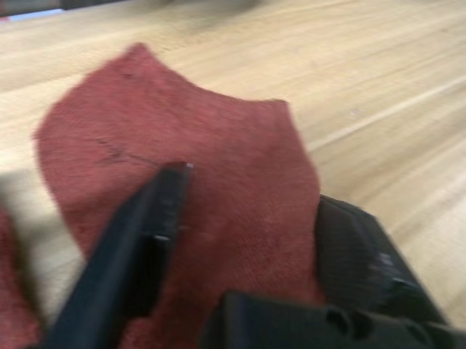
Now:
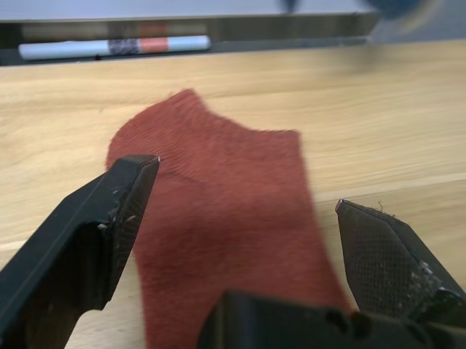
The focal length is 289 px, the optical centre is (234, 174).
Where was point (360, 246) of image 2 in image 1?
on the gripper
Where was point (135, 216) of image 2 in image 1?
on the gripper
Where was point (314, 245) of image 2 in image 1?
moved
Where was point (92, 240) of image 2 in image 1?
on the gripper
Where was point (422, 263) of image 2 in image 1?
on the gripper
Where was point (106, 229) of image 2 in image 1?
on the gripper
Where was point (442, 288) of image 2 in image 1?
on the gripper
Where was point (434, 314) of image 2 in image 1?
on the gripper
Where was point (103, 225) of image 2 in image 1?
on the gripper
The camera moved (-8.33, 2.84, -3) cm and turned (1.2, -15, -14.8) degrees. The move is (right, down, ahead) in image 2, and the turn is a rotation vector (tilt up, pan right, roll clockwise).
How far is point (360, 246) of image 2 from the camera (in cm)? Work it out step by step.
Match in image 1: it moves with the camera, so can't triangulate
Estimated depth: about 8.9 cm
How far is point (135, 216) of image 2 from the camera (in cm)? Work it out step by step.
Match in image 1: it moves with the camera, so can't triangulate
Estimated depth: about 7.5 cm
